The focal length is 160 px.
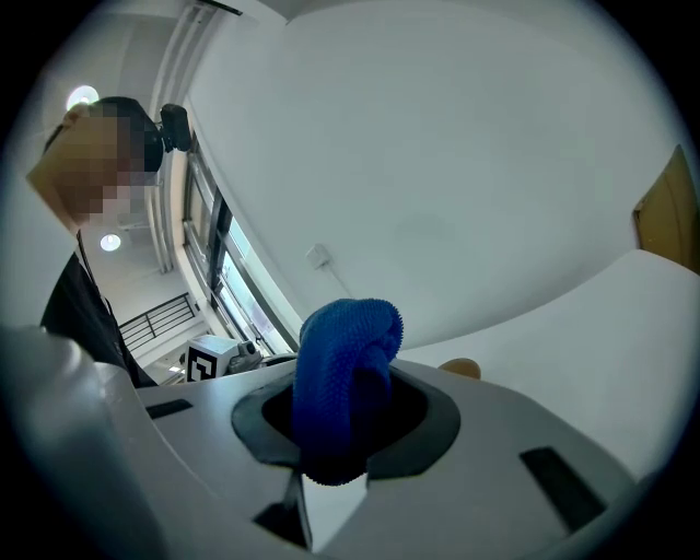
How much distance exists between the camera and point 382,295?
23.87 inches

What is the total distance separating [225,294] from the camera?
2.33 meters

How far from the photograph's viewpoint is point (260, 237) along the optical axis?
32.89 inches

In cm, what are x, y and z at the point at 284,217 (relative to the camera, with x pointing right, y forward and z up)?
(-30.6, 71.0, 27.3)

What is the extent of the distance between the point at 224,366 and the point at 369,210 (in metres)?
0.53

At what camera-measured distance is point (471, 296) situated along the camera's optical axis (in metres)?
0.44

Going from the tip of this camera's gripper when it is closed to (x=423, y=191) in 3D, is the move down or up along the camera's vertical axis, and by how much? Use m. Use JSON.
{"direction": "up", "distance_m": 0.291}

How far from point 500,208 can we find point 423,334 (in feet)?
1.56

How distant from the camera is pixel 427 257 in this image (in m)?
0.48

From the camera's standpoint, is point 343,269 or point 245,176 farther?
point 245,176

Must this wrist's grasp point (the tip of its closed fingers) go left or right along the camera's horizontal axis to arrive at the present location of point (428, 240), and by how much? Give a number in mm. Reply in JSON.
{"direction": "right", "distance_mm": 234}

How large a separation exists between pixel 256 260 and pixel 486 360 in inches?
70.01

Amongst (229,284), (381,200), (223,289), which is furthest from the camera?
(223,289)

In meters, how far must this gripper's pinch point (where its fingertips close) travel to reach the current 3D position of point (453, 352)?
0.43

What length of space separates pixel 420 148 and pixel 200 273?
4357mm

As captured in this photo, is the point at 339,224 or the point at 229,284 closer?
the point at 339,224

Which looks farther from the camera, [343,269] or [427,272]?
[343,269]

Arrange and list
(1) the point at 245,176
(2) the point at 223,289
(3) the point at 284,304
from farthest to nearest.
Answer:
1. (2) the point at 223,289
2. (3) the point at 284,304
3. (1) the point at 245,176

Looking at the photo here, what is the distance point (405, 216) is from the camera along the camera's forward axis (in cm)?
47.0

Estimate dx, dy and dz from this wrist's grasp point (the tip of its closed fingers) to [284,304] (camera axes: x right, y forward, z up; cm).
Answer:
(-63.0, 140.7, -21.9)

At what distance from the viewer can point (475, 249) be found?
1.307 ft

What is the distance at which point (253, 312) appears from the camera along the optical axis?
1921 mm

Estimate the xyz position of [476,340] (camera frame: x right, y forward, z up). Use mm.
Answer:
(331, 363, -171)

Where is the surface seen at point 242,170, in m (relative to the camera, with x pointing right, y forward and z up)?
(-0.627, 0.755, 0.611)

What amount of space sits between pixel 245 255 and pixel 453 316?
74.81 inches

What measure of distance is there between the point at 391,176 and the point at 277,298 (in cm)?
147.8

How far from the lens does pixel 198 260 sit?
2745 mm
